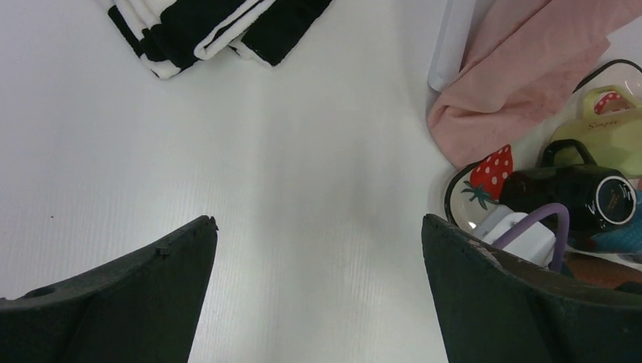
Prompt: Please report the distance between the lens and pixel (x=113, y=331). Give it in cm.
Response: 7.5 centimetres.

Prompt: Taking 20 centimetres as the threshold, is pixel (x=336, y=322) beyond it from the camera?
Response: Yes.

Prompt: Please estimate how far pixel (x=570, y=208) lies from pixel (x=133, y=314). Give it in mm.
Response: 393 millimetres.

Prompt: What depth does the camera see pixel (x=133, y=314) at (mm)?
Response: 83 millimetres.

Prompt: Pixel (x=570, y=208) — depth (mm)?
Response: 348 millimetres.

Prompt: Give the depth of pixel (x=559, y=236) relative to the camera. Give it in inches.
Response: 10.5 inches.

